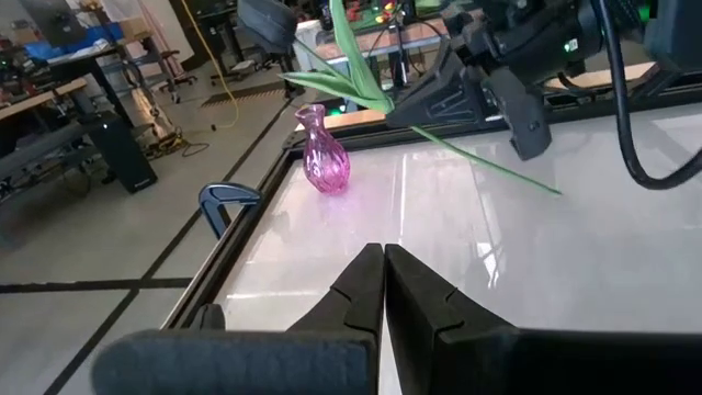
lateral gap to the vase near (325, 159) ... Left by 4.7 cm.
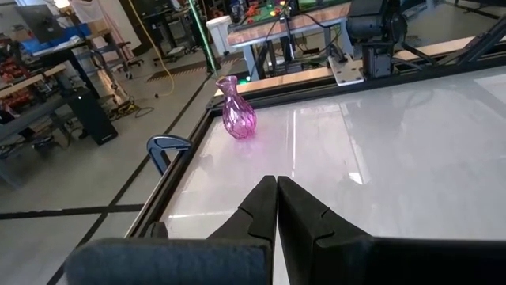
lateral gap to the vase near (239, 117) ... Left by 3.7 cm.
